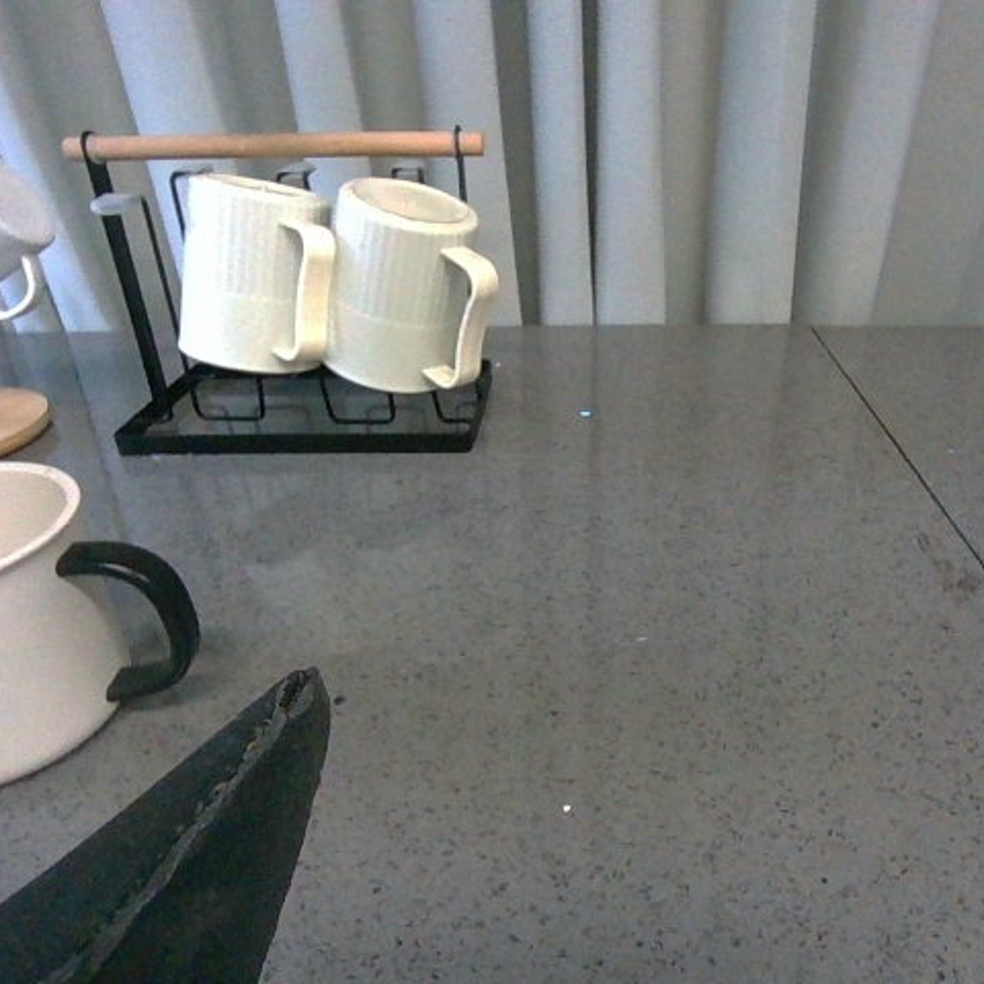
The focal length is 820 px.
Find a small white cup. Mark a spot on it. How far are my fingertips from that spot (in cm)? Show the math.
Where the fingertips would meet: pixel (630, 685), depth ≈ 10.0 cm
Small white cup: pixel (413, 288), depth ≈ 43.3 cm
Forward = object depth − fingertip depth = 43.3 − 10.0 = 33.3 cm
Right of the fingertips ≈ -9.0 cm
Down from the fingertips ≈ -13.6 cm
Total distance = √(forward² + right² + down²) = √(33.3² + (-9.0)² + (-13.6)²) = 37.1 cm
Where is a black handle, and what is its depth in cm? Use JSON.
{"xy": [121, 562], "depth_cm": 27.9}
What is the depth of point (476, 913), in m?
0.25
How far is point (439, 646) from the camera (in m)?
0.35
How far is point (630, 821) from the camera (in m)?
0.27
